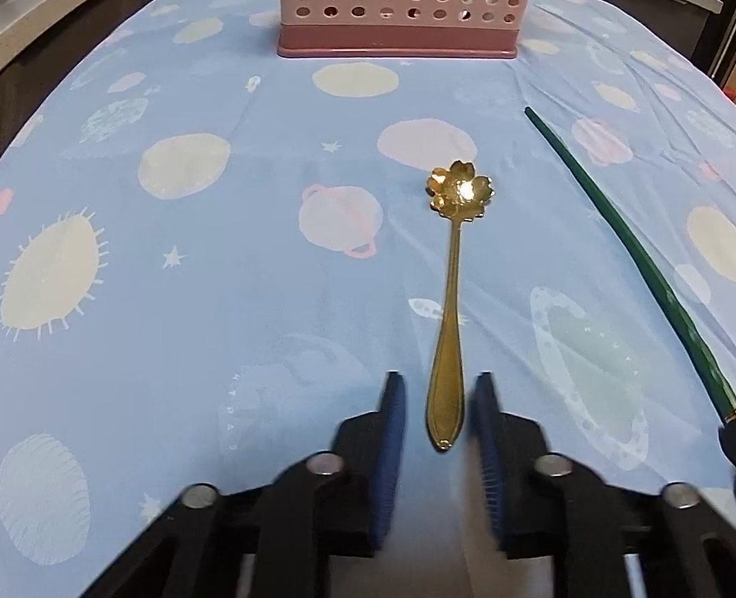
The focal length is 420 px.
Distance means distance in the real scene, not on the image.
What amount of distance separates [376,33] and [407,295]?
0.208 metres

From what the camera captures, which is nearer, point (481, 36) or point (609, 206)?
point (609, 206)

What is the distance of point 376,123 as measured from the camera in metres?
0.209

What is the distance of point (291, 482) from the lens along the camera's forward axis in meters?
0.077

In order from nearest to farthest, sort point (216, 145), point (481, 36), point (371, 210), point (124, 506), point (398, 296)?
point (124, 506)
point (398, 296)
point (371, 210)
point (216, 145)
point (481, 36)

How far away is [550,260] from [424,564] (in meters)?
0.124

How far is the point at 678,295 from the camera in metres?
0.150

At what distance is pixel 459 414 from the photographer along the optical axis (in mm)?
124

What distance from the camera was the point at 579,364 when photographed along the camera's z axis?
0.134m

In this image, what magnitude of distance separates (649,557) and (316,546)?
0.202 feet

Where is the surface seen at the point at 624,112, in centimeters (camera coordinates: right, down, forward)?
(17.9, -13.3, 23.9)

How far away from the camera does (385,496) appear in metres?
0.081

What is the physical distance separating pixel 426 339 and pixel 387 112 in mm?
139

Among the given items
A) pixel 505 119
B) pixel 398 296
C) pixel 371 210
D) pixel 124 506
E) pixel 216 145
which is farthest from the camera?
pixel 505 119

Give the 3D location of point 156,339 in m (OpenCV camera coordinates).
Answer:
(-0.077, 0.015, 0.138)

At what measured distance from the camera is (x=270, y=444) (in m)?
0.120

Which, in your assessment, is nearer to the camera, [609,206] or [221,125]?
[609,206]

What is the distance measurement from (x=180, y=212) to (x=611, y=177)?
21.7 cm

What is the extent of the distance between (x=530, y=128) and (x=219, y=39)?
9.95 inches

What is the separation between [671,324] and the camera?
142 mm

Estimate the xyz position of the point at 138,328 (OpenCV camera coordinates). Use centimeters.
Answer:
(-8.6, 1.2, 14.0)

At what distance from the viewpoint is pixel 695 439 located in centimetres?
11.4

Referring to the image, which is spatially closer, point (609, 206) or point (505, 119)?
point (609, 206)
